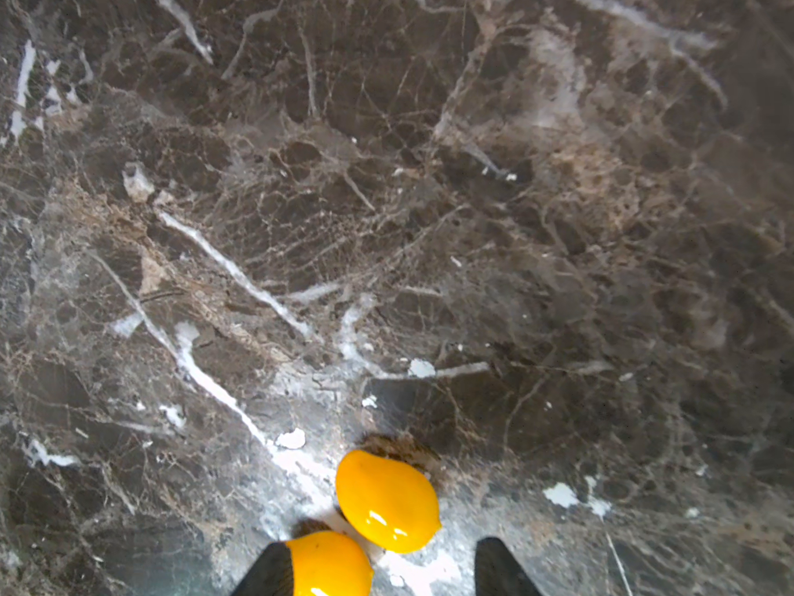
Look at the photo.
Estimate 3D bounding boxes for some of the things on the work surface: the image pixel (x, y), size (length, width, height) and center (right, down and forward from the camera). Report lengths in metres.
1. yellow mango: [390, 503], [0.037, 0.024, 0.020], [-0.002, 0.066, 0.133] m

